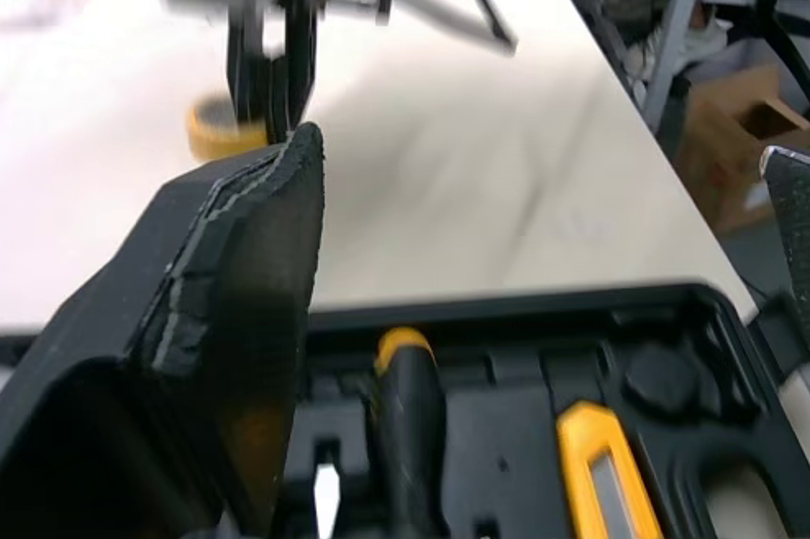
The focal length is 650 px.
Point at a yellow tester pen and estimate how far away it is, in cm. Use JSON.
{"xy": [610, 505], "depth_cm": 21.5}
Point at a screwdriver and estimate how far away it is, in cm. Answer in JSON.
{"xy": [410, 398], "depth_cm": 23.5}
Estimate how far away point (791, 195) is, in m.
0.093
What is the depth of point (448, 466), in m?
0.223
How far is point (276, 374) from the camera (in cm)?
7.3
